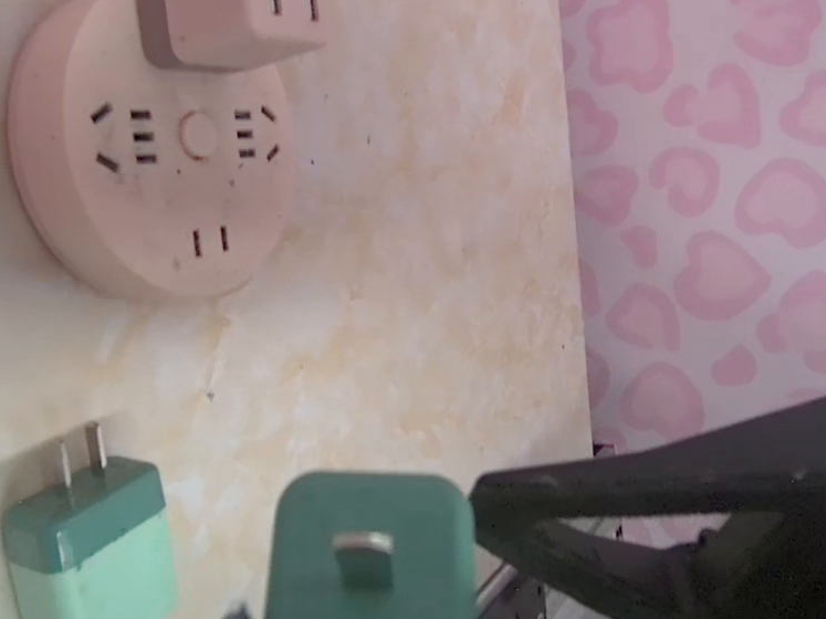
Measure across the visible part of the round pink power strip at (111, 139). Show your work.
True size: about 9.7 cm
Edge pixels: (8, 142), (287, 134)
Size in pixels = sqrt((287 - 8)^2 + (142 - 134)^2) = 279 px
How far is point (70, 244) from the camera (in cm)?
22.2
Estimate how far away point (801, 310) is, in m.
0.599
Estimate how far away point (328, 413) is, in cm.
34.0
